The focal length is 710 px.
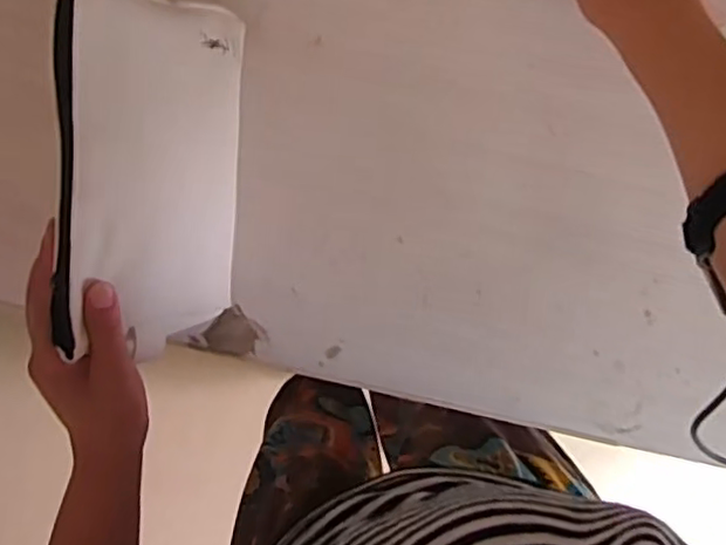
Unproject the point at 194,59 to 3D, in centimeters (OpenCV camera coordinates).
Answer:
(-11.0, -13.9, 45.7)

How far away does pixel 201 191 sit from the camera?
48.5 centimetres

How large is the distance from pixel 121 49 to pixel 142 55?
1.4 cm

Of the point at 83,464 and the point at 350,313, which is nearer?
the point at 83,464

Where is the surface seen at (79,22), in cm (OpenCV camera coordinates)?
(-16.1, -14.1, 39.6)

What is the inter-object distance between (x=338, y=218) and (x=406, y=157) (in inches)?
2.91

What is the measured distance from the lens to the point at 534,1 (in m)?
0.548

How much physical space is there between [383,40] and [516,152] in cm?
14.0

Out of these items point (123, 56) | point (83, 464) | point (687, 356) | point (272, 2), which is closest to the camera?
point (123, 56)

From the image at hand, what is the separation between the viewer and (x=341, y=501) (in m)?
0.558

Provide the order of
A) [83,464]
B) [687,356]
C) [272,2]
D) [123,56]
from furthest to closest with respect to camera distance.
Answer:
[687,356]
[272,2]
[83,464]
[123,56]

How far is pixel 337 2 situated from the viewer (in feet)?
1.783

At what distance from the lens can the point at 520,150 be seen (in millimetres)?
575

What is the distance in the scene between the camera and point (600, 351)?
60.1 centimetres

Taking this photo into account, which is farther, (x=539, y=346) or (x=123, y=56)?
(x=539, y=346)

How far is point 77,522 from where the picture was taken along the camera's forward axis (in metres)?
0.461

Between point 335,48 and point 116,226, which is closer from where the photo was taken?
point 116,226

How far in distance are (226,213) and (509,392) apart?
28.5cm

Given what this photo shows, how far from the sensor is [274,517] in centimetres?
69.4

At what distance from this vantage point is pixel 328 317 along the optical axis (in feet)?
1.925

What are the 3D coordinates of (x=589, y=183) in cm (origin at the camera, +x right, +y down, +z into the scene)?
(18.5, -7.3, 57.9)

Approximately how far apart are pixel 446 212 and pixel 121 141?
265 mm

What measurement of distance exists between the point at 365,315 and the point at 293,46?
0.222 meters
